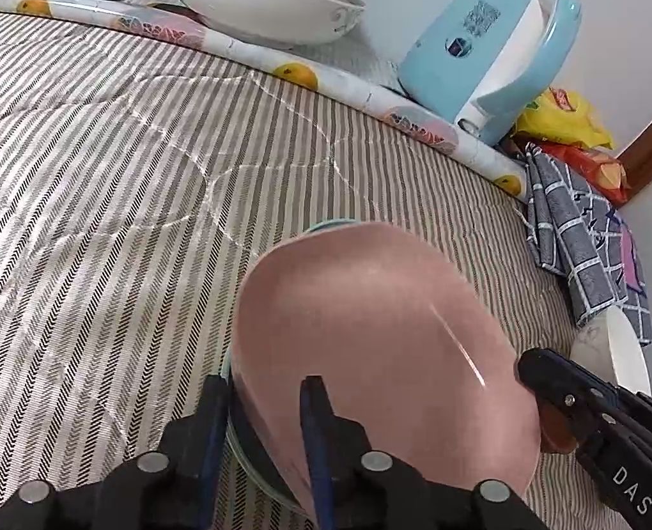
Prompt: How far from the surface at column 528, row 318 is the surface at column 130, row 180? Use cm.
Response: 31.4 cm

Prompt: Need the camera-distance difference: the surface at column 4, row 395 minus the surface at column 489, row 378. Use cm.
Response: -7.0 cm

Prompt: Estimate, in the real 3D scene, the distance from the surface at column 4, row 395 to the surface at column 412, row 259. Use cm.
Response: 18.9 cm

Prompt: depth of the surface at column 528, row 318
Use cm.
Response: 30.3 cm

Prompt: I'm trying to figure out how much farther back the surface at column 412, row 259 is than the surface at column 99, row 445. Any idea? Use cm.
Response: 6.0 cm

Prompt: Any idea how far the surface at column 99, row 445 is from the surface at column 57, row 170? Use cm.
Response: 14.5 cm

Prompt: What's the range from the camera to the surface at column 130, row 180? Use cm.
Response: 19.0 cm

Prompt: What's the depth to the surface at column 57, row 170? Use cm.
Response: 17.1 cm

